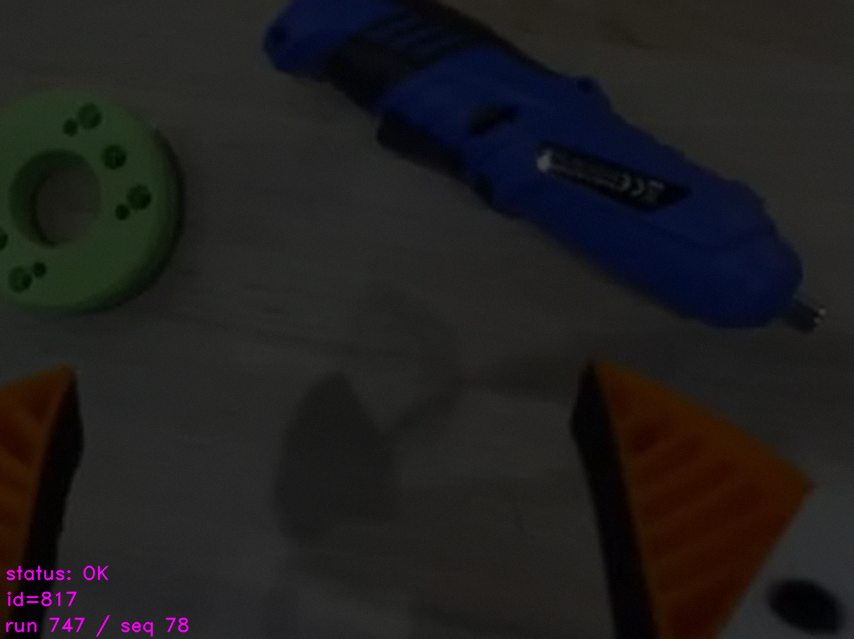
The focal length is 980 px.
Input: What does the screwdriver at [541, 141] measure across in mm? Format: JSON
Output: {"answer_mm": 55}
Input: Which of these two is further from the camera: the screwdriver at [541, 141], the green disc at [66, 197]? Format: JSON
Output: {"answer": "green disc"}
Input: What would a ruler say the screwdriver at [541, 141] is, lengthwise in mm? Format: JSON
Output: {"answer_mm": 203}
